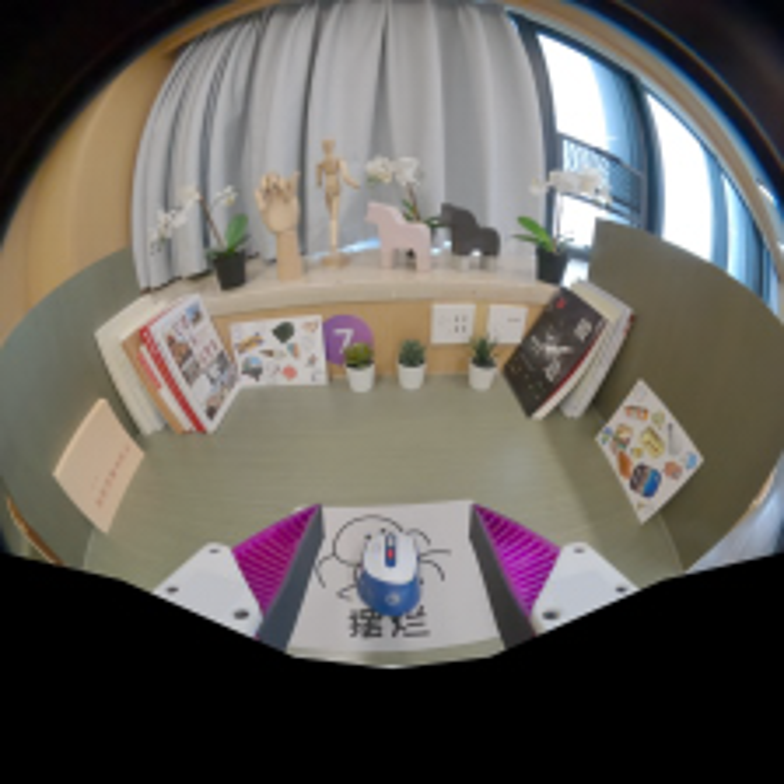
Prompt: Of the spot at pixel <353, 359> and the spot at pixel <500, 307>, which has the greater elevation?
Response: spot at pixel <500, 307>

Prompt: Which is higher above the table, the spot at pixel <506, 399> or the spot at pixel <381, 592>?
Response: spot at pixel <381, 592>

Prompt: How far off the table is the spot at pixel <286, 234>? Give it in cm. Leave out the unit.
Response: 31.5

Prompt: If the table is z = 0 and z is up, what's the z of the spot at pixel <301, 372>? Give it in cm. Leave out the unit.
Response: 2.9

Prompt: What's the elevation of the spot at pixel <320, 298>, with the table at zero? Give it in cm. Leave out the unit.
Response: 18.3

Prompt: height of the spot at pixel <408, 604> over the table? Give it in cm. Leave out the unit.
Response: 2.2

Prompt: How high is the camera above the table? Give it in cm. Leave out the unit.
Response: 37.1

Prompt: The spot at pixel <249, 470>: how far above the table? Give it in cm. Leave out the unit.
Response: 0.0

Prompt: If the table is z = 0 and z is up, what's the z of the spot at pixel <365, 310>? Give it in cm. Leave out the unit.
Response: 15.2

